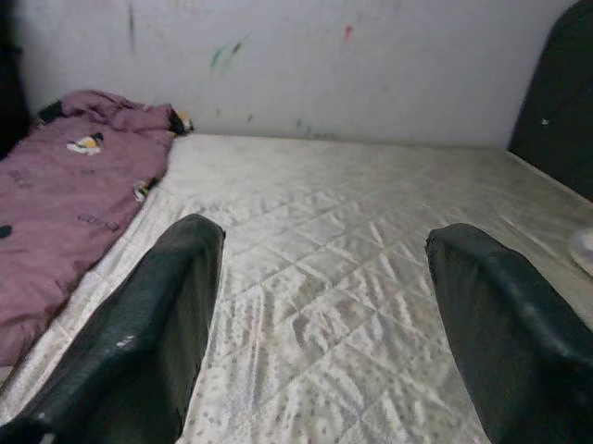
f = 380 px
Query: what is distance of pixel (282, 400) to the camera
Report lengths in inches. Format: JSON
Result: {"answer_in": 19.7}
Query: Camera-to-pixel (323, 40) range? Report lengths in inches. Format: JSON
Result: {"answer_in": 51.3}
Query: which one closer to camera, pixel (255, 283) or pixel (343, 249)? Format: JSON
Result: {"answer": "pixel (255, 283)"}
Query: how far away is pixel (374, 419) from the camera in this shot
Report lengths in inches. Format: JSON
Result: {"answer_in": 19.1}
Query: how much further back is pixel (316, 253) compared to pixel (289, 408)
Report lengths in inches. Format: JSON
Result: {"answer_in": 12.0}
